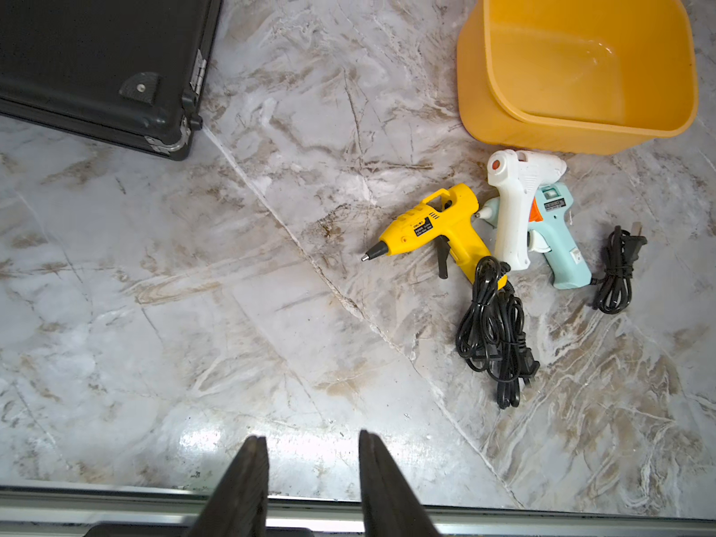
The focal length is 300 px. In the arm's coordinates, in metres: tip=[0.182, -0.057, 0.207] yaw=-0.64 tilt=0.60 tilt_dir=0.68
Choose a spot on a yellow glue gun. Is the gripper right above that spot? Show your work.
Yellow glue gun: pixel (426, 224)
Where the gripper would land: (280, 359)
Gap right in the picture ≈ 0.140 m
Gap up in the picture ≈ 0.122 m
Picture right, in the arm's axes = (cos(yaw), sin(yaw)) = (cos(-0.64), sin(-0.64)) = (0.802, -0.597)
Picture up, in the arm's axes = (-sin(yaw), cos(yaw)) = (0.597, 0.802)
Move = gap right · picture right + gap up · picture up = 0.140 · (0.802, -0.597) + 0.122 · (0.597, 0.802) = (0.185, 0.014) m
New position = tip + move = (0.182, -0.057) + (0.185, 0.014) = (0.367, -0.043) m
Length of the move = √(0.185² + 0.014²) = 0.186 m
Lined up (within 0.02 m)? 0.186 ≥ 0.02, so no
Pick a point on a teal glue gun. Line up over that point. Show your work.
Teal glue gun: pixel (548, 239)
Where the gripper would land: (280, 359)
Gap right in the picture ≈ 0.286 m
Gap up in the picture ≈ 0.115 m
Picture right, in the arm's axes = (cos(yaw), sin(yaw)) = (cos(-0.64), sin(-0.64)) = (0.802, -0.597)
Picture up, in the arm's axes = (-sin(yaw), cos(yaw)) = (0.597, 0.802)
Move = gap right · picture right + gap up · picture up = 0.286 · (0.802, -0.597) + 0.115 · (0.597, 0.802) = (0.298, -0.079) m
New position = tip + move = (0.182, -0.057) + (0.298, -0.079) = (0.480, -0.136) m
Length of the move = √(0.298² + (-0.079)²) = 0.308 m
Lined up already (within 0.02 m)? 0.308 ≥ 0.02, so no
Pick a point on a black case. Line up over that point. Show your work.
Black case: pixel (95, 70)
Where the gripper would land: (280, 359)
Gap right in the picture ≈ -0.147 m
Gap up in the picture ≈ 0.215 m
Picture right, in the arm's axes = (cos(yaw), sin(yaw)) = (cos(-0.64), sin(-0.64)) = (0.802, -0.597)
Picture up, in the arm's axes = (-sin(yaw), cos(yaw)) = (0.597, 0.802)
Move = gap right · picture right + gap up · picture up = -0.147 · (0.802, -0.597) + 0.215 · (0.597, 0.802) = (0.010, 0.260) m
New position = tip + move = (0.182, -0.057) + (0.010, 0.260) = (0.192, 0.203) m
Length of the move = √(0.010² + 0.260²) = 0.260 m
Lined up already (within 0.02 m)? 0.260 ≥ 0.02, so no
